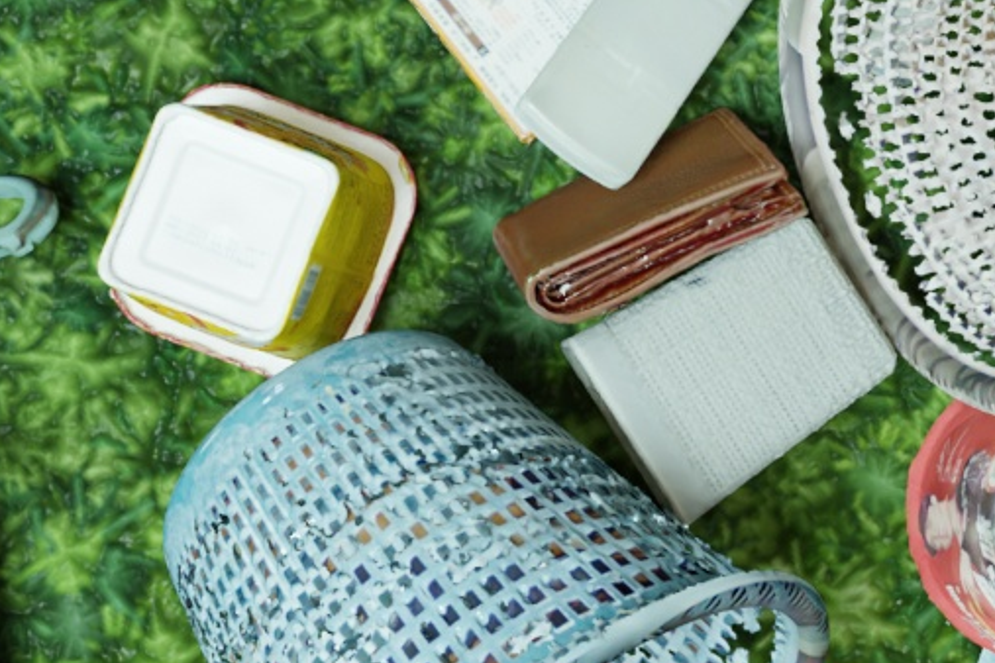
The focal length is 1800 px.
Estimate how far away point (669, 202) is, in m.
0.75
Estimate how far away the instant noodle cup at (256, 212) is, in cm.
74.7
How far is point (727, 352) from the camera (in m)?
0.72
